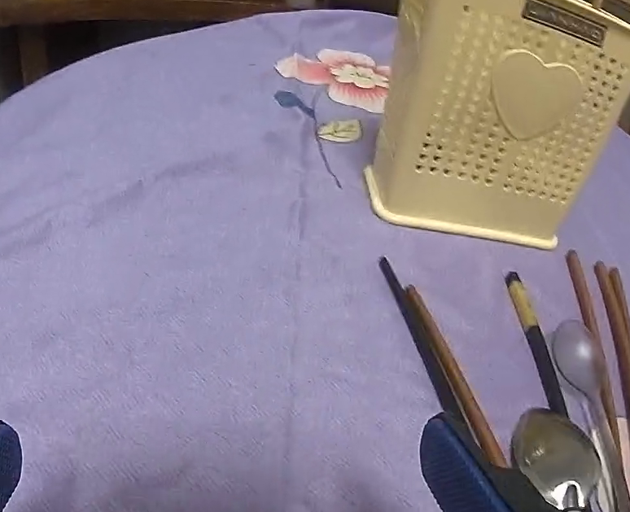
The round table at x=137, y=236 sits 23.7 centimetres from the camera.
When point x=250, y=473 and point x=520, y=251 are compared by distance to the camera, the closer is point x=250, y=473.
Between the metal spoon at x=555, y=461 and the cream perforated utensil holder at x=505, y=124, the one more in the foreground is the metal spoon.
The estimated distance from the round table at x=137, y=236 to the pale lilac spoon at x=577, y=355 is 22.7 centimetres.
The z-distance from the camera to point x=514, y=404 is 20.6 centimetres.
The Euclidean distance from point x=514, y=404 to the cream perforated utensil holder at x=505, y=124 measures 14.1 centimetres.
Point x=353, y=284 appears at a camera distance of 24.3 centimetres.
